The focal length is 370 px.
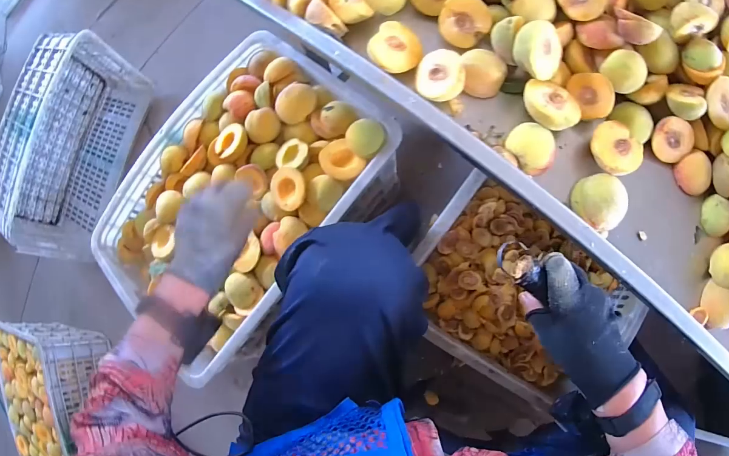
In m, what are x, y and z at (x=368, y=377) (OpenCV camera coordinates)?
(0.000, 0.142, 0.334)

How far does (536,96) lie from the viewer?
350 millimetres

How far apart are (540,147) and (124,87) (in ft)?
3.78

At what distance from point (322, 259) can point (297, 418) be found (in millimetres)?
164

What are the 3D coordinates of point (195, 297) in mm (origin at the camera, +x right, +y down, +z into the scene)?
(-160, 66, 322)

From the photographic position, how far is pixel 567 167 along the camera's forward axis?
39.2cm

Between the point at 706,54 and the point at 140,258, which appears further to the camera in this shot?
the point at 140,258

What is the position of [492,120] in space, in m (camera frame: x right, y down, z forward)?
(0.142, -0.121, 0.389)

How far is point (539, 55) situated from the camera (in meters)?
0.33

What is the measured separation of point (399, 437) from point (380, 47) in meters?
0.37

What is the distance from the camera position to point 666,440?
214 mm

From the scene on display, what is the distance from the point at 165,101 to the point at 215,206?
751mm

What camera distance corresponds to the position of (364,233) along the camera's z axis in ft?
1.11

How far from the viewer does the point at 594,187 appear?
1.099ft

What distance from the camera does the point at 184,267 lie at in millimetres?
330

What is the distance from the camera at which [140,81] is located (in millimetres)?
837

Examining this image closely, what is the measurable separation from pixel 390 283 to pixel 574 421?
0.22m

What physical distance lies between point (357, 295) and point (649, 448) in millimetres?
306

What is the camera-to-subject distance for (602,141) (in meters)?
0.34
